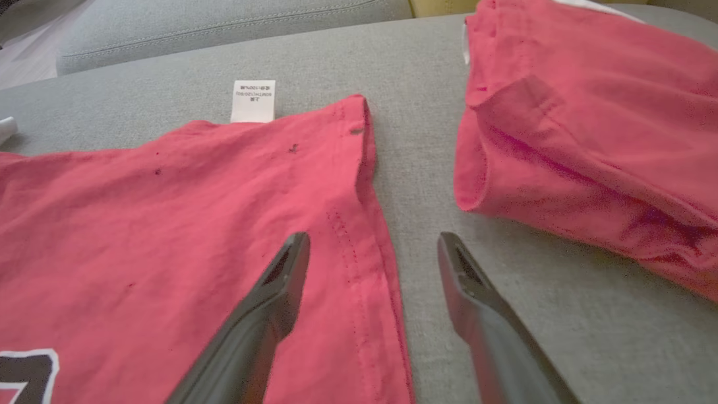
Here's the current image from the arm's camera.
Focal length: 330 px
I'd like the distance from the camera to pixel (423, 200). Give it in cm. 16.6
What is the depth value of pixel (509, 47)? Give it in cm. 14.8
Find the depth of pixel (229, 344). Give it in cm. 6.7
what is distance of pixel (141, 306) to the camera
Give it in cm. 14.3
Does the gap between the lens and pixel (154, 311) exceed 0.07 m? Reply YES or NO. YES
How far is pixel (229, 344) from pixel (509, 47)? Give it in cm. 16.0
